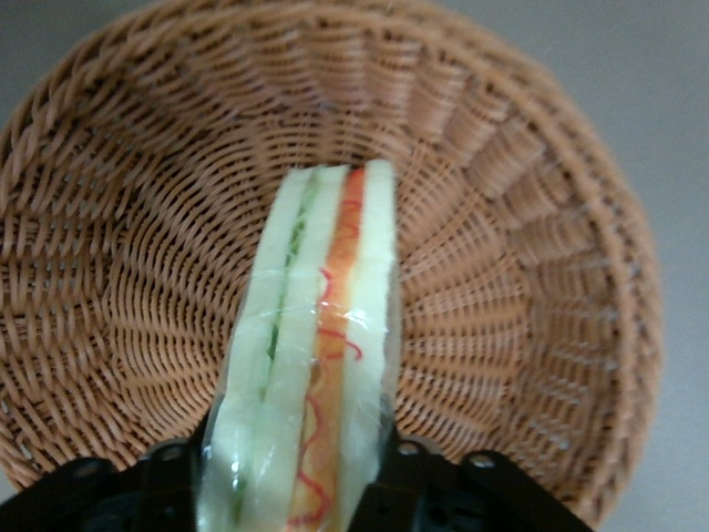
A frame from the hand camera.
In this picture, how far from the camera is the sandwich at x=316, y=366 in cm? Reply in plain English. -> Around 13.2 centimeters.
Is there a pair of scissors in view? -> No, there are no scissors in view.
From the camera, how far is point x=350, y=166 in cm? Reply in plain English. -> Approximately 19.6 centimeters.
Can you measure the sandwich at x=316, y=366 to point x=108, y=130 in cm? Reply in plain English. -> About 13.8 centimeters apart.
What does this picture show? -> A black gripper holds a plastic-wrapped sandwich with green and orange fillings over a round woven basket.
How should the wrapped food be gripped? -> Gently, without squashing it.
